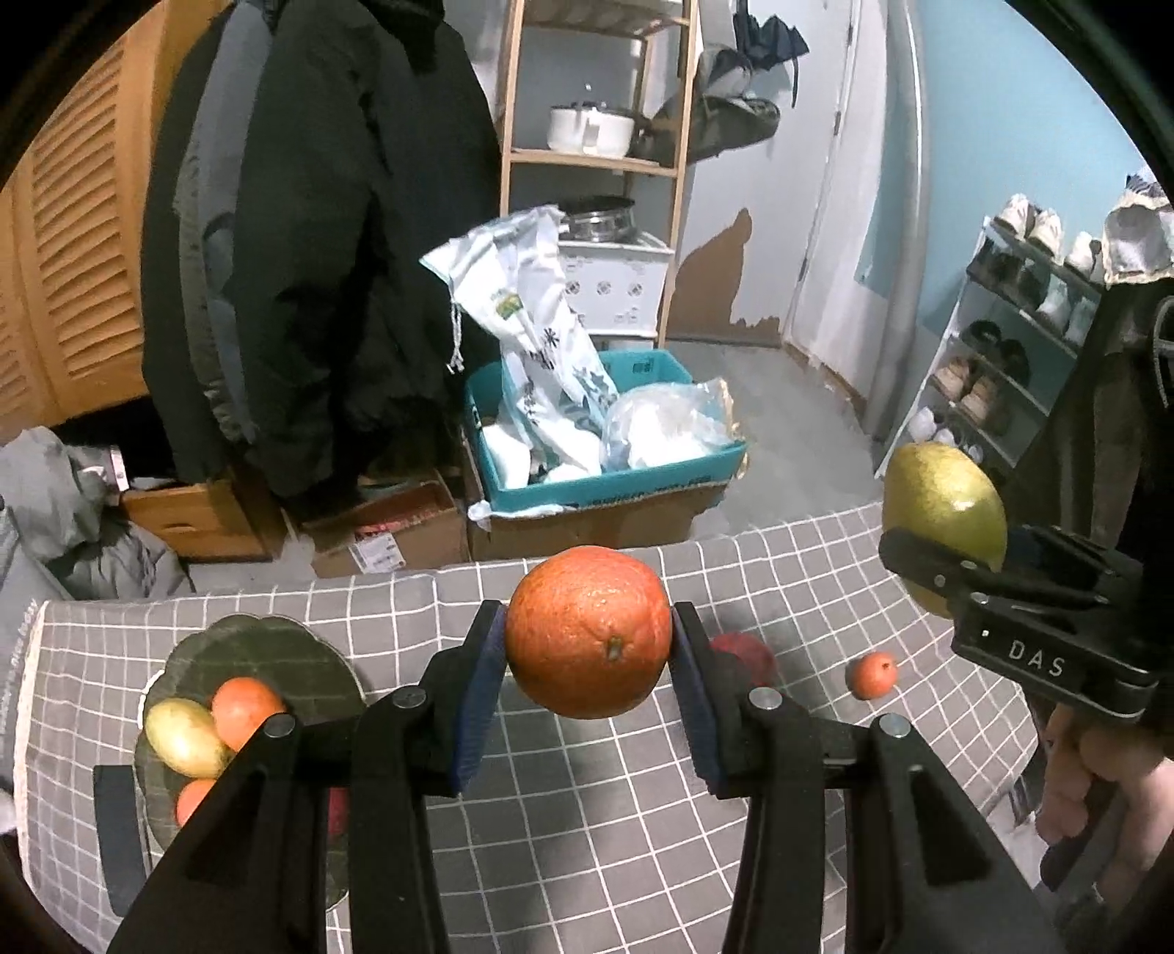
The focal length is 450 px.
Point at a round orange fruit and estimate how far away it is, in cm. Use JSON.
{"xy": [589, 632], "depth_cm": 9.6}
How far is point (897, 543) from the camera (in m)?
0.15
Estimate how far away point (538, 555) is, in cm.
60.1
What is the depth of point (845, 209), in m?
1.29
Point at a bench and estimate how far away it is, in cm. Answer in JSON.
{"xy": [588, 867], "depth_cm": 22.7}
